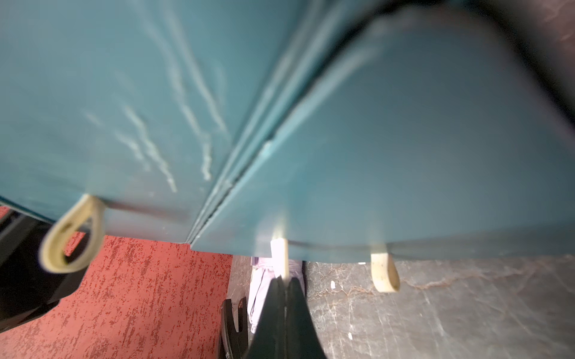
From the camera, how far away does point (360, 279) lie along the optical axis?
187mm

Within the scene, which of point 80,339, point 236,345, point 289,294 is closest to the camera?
point 289,294

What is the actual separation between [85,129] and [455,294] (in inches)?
7.22

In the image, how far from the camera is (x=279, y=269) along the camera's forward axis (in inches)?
3.67

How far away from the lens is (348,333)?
0.185 metres

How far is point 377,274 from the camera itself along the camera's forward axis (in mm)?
125

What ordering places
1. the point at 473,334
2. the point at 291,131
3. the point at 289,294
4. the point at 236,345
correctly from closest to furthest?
the point at 291,131
the point at 289,294
the point at 473,334
the point at 236,345

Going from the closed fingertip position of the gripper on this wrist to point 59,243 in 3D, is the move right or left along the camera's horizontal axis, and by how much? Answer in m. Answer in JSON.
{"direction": "left", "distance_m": 0.062}

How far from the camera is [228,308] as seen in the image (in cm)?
40.6

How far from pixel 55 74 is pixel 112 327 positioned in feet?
2.278

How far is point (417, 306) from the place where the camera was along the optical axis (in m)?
0.140

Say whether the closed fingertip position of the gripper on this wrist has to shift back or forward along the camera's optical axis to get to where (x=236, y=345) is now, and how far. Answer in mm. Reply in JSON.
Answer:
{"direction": "forward", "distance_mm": 270}

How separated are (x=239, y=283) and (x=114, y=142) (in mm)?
529

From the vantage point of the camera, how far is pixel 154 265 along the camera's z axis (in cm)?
56.8

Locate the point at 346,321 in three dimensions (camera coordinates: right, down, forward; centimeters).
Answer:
(5.9, 12.8, 19.0)

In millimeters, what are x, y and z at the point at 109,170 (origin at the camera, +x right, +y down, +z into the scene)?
(-42, -1, 49)

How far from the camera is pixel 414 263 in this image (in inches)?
5.82

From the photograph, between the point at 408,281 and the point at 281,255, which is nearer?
the point at 281,255

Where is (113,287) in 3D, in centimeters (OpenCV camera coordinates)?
(-43.5, 26.7, 51.5)

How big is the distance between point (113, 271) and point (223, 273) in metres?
0.286

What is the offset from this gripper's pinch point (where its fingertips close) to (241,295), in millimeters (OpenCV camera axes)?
(-99, 208, 371)

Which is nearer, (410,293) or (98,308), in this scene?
(410,293)

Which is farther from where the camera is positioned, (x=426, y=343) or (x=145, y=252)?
(x=145, y=252)

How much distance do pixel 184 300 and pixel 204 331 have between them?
0.329 ft

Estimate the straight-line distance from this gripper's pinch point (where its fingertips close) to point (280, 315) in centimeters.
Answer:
2.2

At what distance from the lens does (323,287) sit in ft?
0.750

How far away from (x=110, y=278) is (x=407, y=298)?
0.672m
